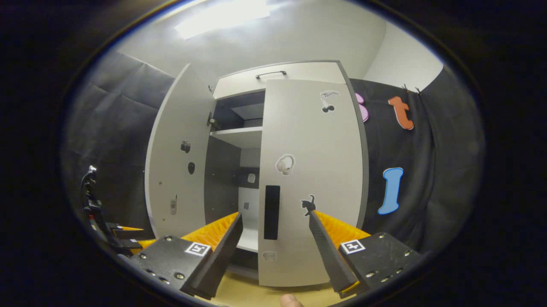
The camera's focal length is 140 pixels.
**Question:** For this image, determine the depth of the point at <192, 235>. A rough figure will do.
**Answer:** 83 millimeters

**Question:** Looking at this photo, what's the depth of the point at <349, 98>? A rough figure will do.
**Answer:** 285 millimeters

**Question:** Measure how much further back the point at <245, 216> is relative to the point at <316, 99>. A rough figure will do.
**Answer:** 378 millimeters

